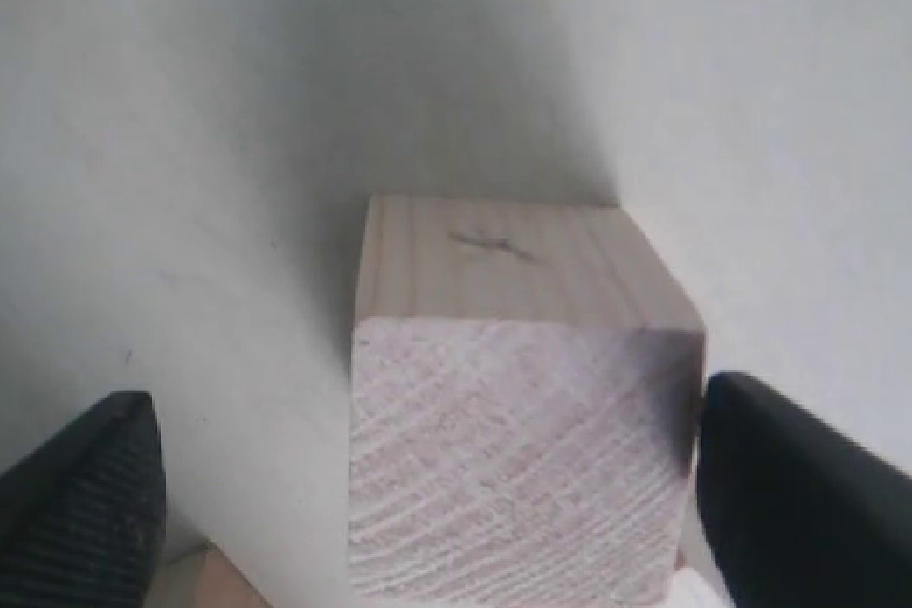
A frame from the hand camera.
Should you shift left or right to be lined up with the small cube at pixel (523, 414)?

That's right.

